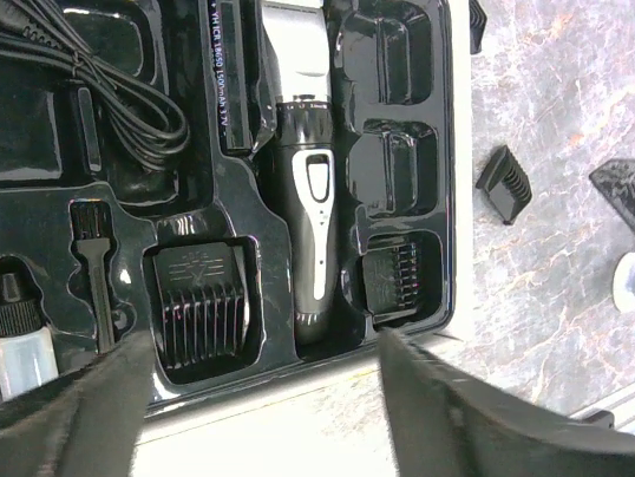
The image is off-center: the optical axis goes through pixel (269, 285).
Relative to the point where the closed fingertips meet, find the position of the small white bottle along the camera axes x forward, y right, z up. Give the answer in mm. (19, -89, -7)
